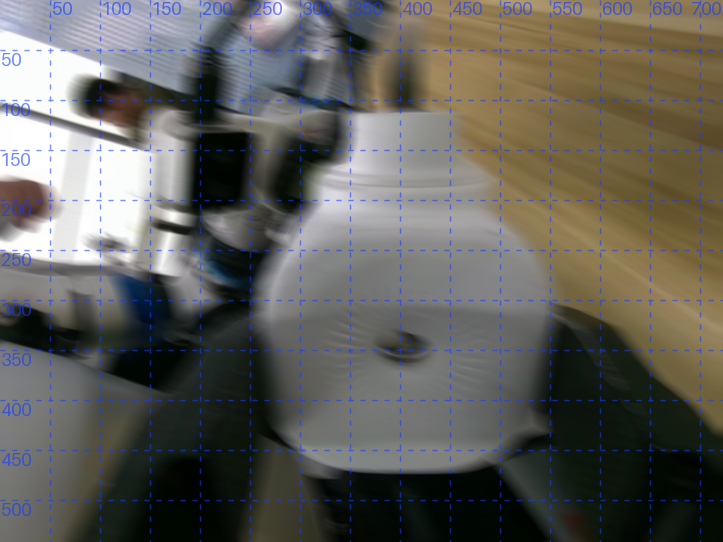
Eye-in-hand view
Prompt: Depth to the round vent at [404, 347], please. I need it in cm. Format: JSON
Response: {"result_cm": 8.7}

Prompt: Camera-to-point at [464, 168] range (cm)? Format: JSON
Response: {"result_cm": 8.3}

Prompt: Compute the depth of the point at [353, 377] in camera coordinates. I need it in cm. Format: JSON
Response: {"result_cm": 8.7}

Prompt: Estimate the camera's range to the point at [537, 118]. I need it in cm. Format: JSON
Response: {"result_cm": 37.4}

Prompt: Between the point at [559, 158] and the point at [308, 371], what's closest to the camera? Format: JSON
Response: {"result": "point at [308, 371]"}

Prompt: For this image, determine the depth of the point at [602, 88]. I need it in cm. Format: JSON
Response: {"result_cm": 32.4}

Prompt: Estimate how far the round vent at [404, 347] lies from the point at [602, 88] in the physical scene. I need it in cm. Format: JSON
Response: {"result_cm": 33.1}

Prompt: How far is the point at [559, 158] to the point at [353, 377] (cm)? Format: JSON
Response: {"result_cm": 32.4}

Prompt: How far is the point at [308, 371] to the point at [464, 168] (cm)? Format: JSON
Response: {"result_cm": 4.9}

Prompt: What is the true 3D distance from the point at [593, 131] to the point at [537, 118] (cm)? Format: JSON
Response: {"result_cm": 6.2}

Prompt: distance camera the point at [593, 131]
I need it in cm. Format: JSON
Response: {"result_cm": 32.3}

